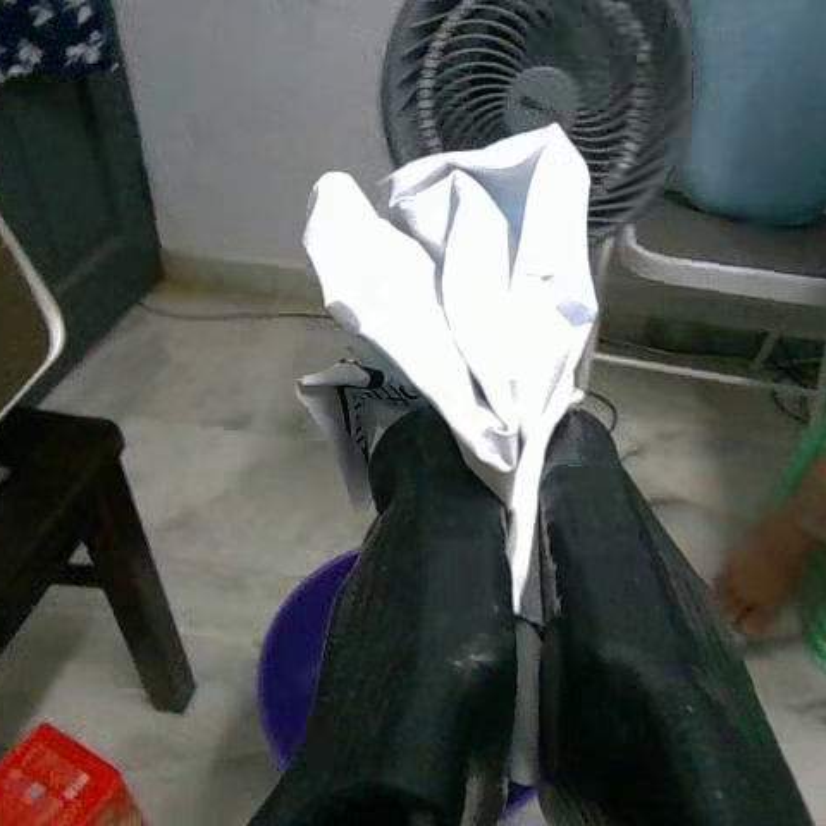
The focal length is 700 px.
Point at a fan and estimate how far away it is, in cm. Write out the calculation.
Position in the image: (480, 73)
Edges: (384, 122), (685, 122)
Apparent size = 685 - 384 = 301 px
Physical size ≈ 24.4 cm
Distance = focal length · physical size / apparent size = 700 · 24.4 / 301 = 56.7 cm
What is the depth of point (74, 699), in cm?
85.5
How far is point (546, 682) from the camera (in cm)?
6.5
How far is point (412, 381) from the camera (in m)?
0.07
